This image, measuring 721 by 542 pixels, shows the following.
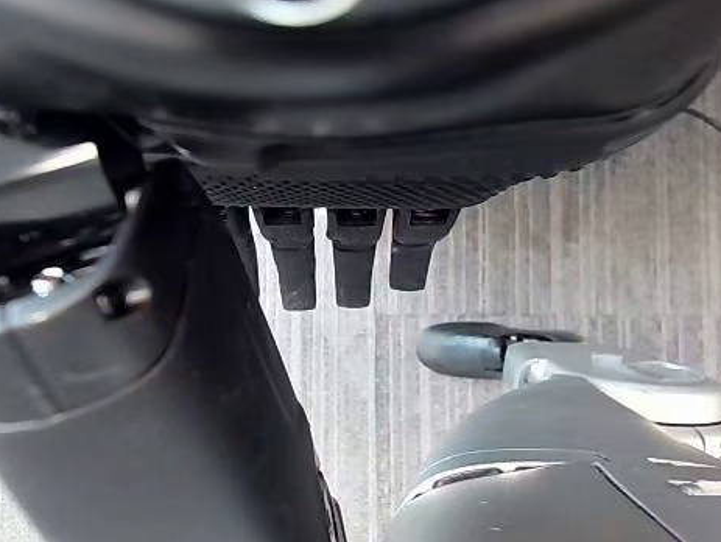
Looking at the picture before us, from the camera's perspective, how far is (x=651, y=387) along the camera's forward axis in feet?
1.064

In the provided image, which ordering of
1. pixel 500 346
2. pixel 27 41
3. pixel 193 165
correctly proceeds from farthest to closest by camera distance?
pixel 500 346, pixel 193 165, pixel 27 41

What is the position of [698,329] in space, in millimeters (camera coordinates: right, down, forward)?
(415, 71, 602)

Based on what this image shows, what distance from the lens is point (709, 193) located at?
0.591m

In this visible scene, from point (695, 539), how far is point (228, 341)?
0.106 meters

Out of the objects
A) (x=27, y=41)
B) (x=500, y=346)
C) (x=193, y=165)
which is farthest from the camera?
(x=500, y=346)

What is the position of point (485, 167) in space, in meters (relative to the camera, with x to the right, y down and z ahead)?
(0.020, -0.017, 0.076)

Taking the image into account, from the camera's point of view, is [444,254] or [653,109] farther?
[444,254]

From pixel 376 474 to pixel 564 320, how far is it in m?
0.310

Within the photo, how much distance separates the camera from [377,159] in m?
0.070

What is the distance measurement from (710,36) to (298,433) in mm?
81

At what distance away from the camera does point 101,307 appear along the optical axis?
0.151ft

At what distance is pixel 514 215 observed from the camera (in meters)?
0.598

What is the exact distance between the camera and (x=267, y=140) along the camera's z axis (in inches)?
2.43

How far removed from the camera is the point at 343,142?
0.063 metres

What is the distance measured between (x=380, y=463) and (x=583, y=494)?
54.1 cm

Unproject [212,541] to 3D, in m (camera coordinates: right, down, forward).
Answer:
(-0.020, 0.036, 0.064)

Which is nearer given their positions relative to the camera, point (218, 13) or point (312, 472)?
point (218, 13)

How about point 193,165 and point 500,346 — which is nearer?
point 193,165

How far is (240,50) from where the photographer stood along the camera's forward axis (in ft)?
0.158

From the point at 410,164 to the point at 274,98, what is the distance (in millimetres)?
27

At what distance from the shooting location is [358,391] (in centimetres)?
62.9

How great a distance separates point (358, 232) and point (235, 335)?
0.261 feet
